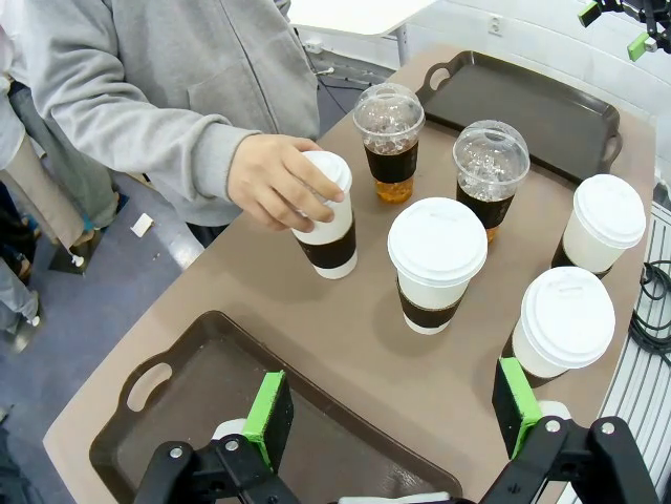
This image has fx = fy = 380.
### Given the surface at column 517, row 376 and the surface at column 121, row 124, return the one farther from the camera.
surface at column 121, row 124

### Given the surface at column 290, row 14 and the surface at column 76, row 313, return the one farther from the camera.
surface at column 76, row 313

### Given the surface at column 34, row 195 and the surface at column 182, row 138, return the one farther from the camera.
surface at column 34, row 195

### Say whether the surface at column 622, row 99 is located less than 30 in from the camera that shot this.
No.

